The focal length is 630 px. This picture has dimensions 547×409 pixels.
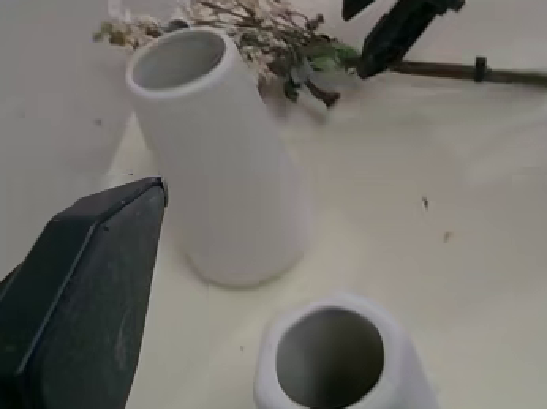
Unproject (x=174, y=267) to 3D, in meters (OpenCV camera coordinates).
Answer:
(-0.060, 0.038, 0.395)

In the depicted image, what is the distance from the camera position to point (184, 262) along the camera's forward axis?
15.59 inches

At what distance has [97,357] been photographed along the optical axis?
7.6cm

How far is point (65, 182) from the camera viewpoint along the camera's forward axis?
490mm

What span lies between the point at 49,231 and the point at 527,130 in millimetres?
362

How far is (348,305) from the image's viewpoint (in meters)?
0.19

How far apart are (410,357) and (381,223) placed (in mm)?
189

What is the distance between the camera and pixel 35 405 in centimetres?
6.4

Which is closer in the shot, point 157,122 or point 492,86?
point 157,122

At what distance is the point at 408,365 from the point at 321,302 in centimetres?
3.1

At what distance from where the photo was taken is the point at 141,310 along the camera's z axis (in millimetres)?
93

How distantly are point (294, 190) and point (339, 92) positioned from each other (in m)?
0.13

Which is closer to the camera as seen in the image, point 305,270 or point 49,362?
point 49,362

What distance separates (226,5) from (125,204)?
408 mm

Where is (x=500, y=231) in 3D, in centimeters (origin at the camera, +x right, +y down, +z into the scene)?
(12.6, 1.5, 34.2)

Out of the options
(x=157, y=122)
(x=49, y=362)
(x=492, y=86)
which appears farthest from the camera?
(x=492, y=86)

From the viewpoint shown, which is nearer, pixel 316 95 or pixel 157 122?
pixel 157 122

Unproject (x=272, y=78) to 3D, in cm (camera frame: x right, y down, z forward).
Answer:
(0.0, -10.0, 48.8)

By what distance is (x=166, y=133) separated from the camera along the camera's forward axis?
0.31 meters

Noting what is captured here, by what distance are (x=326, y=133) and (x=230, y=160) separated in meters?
0.14

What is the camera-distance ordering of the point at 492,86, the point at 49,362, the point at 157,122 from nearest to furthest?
the point at 49,362, the point at 157,122, the point at 492,86

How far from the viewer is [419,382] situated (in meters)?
0.20

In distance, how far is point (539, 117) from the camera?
0.39m
